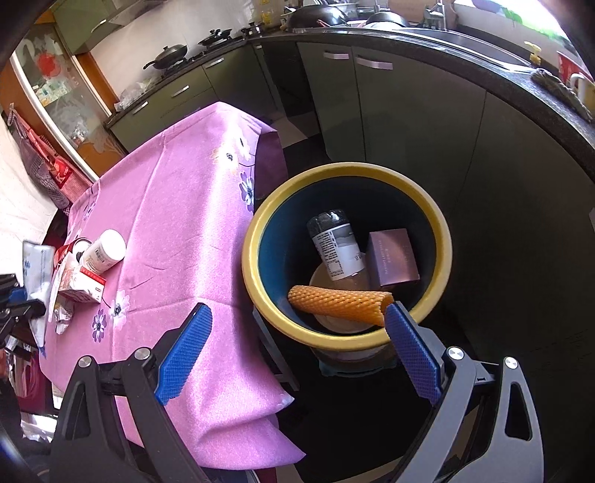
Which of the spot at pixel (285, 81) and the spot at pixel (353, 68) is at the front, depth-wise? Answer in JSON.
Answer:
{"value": "spot at pixel (353, 68)"}
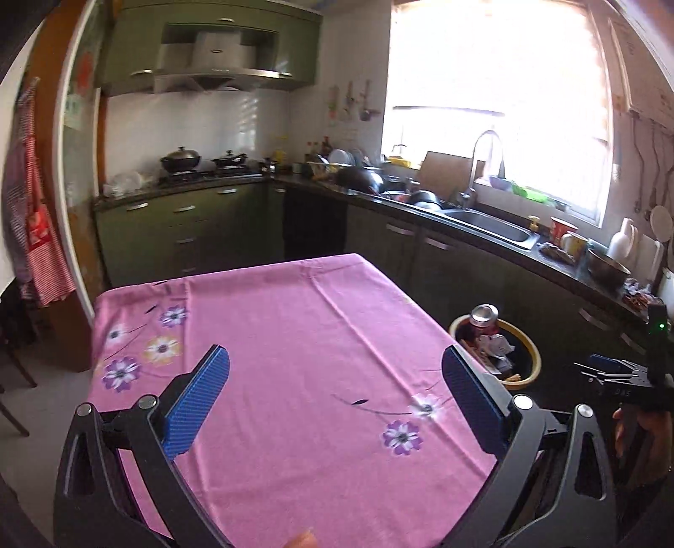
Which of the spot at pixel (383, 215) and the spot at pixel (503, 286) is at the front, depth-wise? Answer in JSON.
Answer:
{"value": "spot at pixel (503, 286)"}
